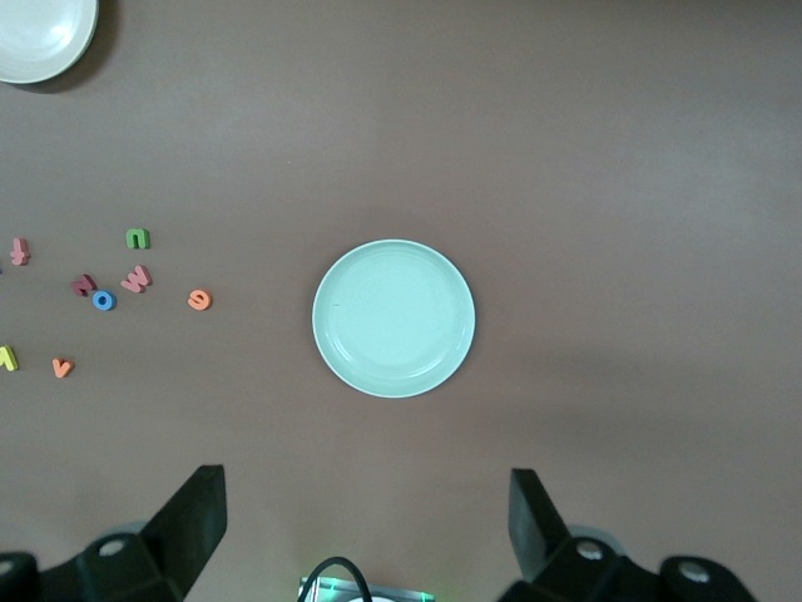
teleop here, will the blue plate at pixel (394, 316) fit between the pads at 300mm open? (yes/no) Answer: Yes.
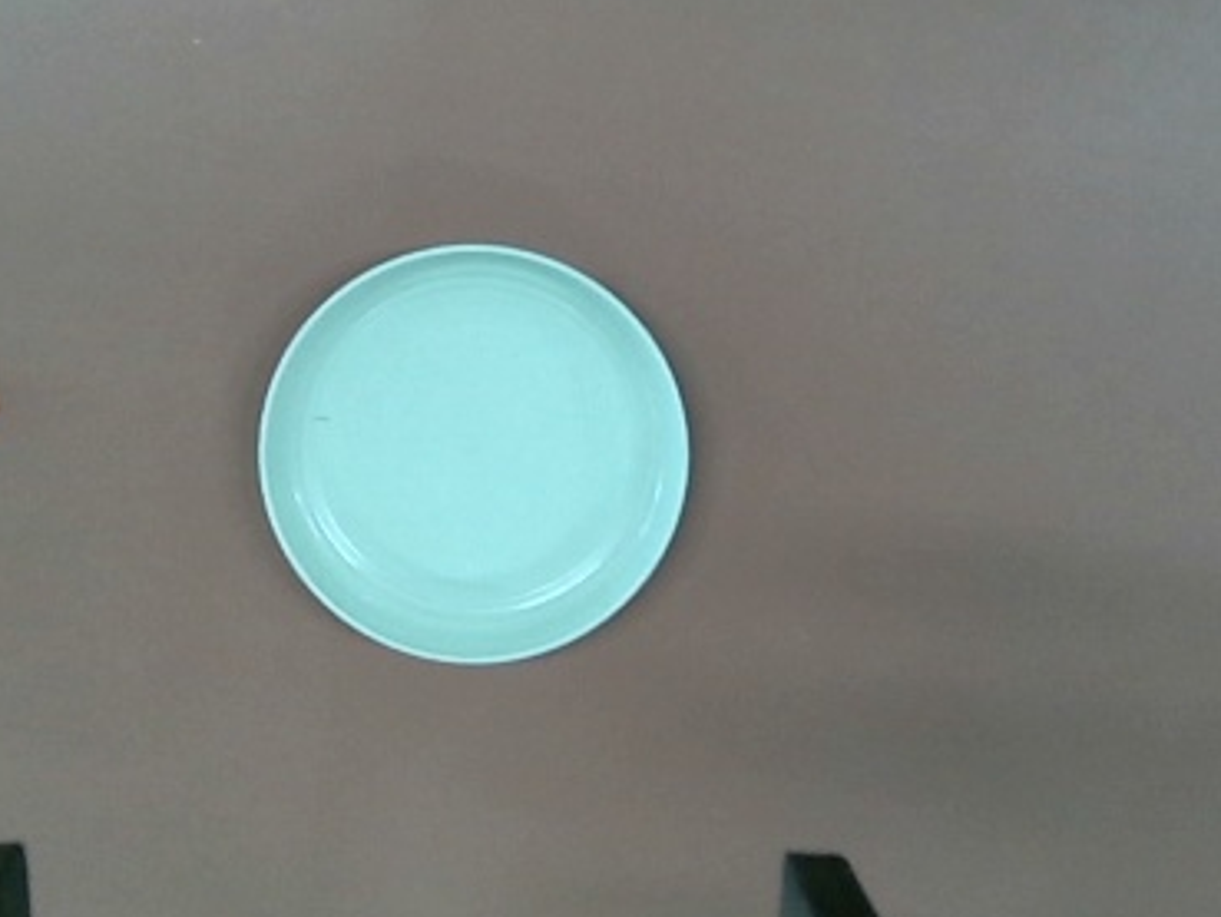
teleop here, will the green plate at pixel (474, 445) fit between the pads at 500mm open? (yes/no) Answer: Yes.
